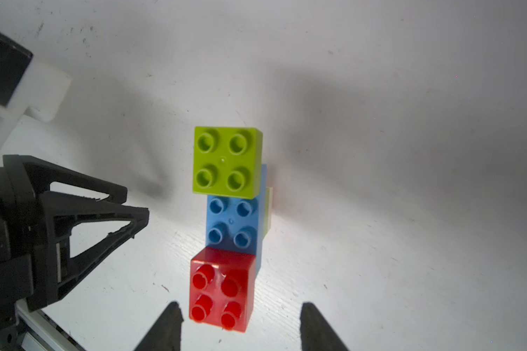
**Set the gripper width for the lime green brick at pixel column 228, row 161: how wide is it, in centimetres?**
about 3.2 cm

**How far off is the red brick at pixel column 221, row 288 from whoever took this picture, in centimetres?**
about 11.0 cm

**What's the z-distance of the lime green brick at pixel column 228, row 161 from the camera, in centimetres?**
about 10.7 cm

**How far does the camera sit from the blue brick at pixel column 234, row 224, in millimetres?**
about 124 mm

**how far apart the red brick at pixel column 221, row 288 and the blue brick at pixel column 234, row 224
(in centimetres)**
about 2.9 cm

